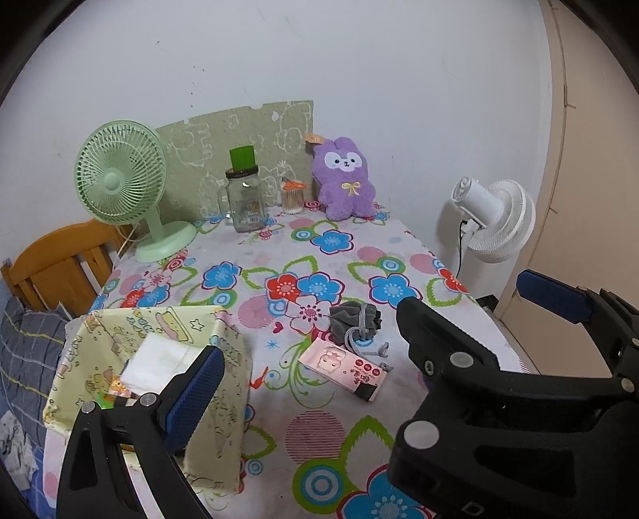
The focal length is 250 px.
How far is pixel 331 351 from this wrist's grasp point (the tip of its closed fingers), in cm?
14.9

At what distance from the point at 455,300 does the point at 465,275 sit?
0.869 metres

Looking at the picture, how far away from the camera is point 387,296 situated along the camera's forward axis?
351mm

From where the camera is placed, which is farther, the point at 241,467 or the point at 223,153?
the point at 223,153

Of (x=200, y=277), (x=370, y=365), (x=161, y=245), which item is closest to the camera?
(x=370, y=365)

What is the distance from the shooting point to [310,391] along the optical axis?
0.243m

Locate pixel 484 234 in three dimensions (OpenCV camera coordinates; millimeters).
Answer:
(501, -135, 630)

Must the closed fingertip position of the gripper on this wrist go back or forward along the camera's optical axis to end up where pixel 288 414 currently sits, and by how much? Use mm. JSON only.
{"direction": "forward", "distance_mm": 90}

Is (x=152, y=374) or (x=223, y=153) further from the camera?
(x=223, y=153)

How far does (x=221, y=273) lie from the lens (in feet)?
1.351

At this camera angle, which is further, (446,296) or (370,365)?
(446,296)

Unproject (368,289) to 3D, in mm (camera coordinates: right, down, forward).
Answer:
(70, 16, 365)

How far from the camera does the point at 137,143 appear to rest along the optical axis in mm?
289

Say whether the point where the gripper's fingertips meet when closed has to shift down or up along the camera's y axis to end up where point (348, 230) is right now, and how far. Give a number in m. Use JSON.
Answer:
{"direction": "up", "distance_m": 0.139}

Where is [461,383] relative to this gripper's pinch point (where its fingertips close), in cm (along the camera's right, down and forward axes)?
(3.5, -0.9, -8.1)

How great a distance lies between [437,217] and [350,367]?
734mm

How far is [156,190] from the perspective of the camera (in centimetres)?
37.1

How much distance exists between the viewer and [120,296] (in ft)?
1.210

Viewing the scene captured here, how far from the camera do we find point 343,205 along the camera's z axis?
0.533 metres

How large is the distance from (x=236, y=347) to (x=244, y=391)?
1.89 inches

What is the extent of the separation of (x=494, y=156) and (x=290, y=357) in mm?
967

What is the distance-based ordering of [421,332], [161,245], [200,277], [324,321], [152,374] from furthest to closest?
[161,245] → [200,277] → [324,321] → [152,374] → [421,332]

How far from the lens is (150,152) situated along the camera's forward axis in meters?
0.315

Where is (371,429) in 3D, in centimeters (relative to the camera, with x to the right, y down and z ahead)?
(4.8, 14.7, 20.4)

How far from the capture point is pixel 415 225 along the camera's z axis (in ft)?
2.611

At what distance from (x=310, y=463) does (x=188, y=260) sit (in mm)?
433

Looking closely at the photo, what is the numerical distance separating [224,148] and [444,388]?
65.4 centimetres
